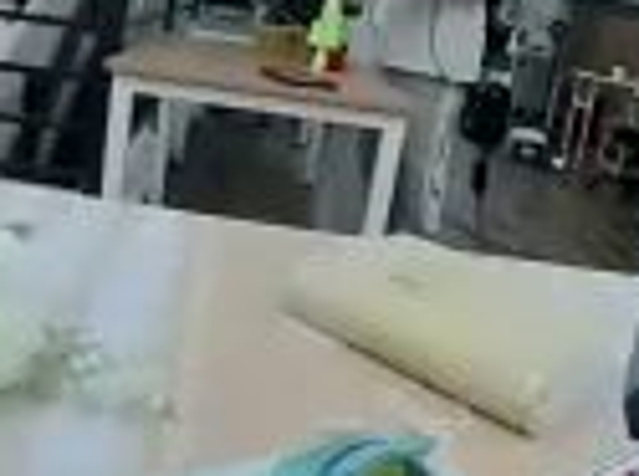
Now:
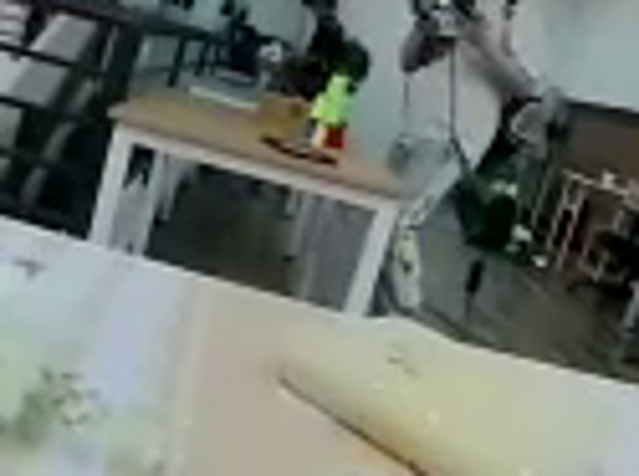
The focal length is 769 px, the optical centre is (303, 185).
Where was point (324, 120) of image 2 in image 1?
[323, 45]
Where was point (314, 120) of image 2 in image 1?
[313, 46]
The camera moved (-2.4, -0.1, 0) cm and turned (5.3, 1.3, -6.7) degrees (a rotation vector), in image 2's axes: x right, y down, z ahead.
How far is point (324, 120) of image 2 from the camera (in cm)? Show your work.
Match in image 1: (323, 45)
Lens distortion: small
Corrected for the turn = (323, 45) rotated by (-5.3, -1.3, 6.7) degrees = (317, 120)
Shift in x = 317 − 324 = -7 px, too small to triangulate
Depth ≈ 254.8 cm
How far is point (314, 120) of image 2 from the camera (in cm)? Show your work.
Match in image 1: (313, 46)
Lens distortion: small
Corrected for the turn = (313, 46) rotated by (-5.3, -1.3, 6.7) degrees = (307, 119)
Shift in x = 307 − 314 = -7 px, too small to triangulate
Depth ≈ 262.5 cm
